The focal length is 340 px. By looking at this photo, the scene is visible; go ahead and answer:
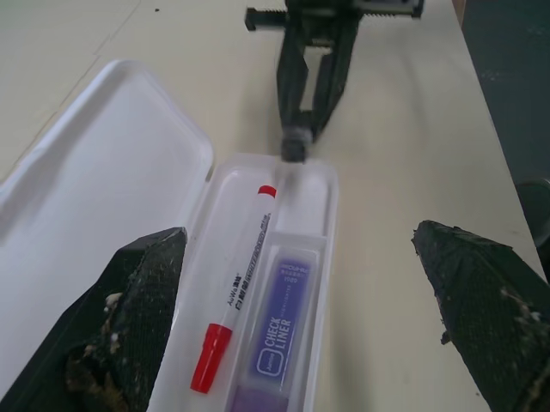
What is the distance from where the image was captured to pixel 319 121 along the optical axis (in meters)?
0.19

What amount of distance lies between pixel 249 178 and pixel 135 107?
0.291ft

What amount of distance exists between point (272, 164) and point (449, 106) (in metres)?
0.15

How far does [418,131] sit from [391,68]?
0.269 feet

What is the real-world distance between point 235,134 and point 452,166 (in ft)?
0.54

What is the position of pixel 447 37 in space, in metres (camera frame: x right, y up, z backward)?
(0.168, 0.166, -0.323)

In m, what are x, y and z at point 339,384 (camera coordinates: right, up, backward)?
(0.033, -0.090, -0.170)

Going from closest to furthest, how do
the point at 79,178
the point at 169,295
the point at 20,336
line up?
the point at 169,295 < the point at 20,336 < the point at 79,178

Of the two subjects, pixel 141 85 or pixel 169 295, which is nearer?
pixel 169 295

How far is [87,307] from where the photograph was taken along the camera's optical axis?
0.06 meters

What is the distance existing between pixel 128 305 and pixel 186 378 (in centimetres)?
13.3

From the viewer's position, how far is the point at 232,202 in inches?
9.25

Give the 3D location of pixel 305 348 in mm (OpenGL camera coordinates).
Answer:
(17, -75, -180)

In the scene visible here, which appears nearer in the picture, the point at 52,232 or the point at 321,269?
the point at 52,232

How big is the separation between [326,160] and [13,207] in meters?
0.19

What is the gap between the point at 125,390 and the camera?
62mm

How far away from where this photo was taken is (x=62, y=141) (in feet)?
0.52

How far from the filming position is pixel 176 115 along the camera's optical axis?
221mm

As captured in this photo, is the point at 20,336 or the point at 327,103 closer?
the point at 20,336

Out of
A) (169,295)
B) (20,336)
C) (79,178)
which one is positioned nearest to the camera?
(169,295)

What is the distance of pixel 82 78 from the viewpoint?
0.35 metres

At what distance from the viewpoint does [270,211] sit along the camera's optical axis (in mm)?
217

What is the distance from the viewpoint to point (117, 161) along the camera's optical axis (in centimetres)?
18.4
